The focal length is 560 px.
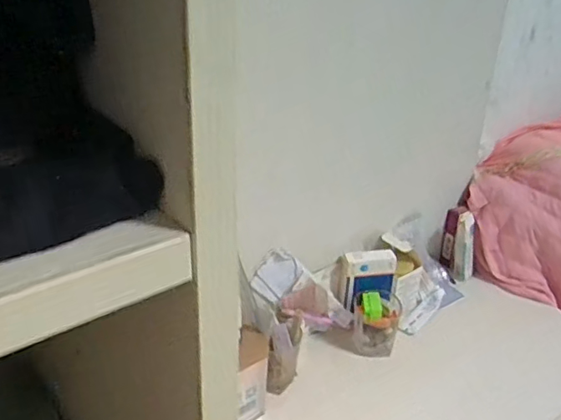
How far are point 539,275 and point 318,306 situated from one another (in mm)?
402

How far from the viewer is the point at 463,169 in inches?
36.67

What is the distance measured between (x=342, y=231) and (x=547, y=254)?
0.368m

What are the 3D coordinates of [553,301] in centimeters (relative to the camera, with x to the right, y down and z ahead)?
(43.7, 14.8, 86.8)

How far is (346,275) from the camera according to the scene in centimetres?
74.8

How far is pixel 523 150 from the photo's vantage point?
3.057ft

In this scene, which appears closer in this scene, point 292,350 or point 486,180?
point 292,350

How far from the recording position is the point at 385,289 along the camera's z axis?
0.756m

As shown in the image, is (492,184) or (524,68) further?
(524,68)

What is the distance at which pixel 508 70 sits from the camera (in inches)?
40.94

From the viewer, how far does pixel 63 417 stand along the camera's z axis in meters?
0.461

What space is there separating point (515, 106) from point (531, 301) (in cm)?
41.1

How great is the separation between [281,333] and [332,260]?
147mm

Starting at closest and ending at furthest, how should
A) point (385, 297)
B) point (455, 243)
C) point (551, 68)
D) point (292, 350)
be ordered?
point (292, 350) → point (385, 297) → point (455, 243) → point (551, 68)

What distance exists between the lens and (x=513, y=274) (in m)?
0.884

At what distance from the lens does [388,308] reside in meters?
0.741

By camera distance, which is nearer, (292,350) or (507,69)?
(292,350)

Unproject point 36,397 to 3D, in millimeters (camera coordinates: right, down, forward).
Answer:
(-191, 147, 460)

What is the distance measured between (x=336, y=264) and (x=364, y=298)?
0.060 meters

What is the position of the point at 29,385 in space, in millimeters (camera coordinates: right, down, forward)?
(-196, 138, 462)

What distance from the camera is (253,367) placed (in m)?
0.628

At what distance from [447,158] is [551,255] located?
22.9 centimetres

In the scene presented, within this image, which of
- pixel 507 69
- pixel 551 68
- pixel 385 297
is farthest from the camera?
pixel 551 68
